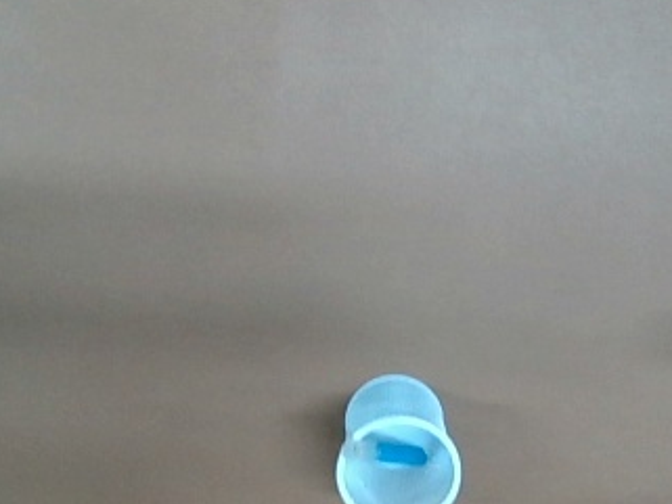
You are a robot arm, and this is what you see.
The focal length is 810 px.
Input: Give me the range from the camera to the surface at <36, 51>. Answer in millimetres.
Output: 637
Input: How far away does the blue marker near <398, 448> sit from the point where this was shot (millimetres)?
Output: 649
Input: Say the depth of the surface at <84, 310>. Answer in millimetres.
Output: 669
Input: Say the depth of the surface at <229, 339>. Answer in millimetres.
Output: 667
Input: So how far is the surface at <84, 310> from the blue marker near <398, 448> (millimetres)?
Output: 278
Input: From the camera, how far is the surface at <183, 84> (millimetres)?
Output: 635
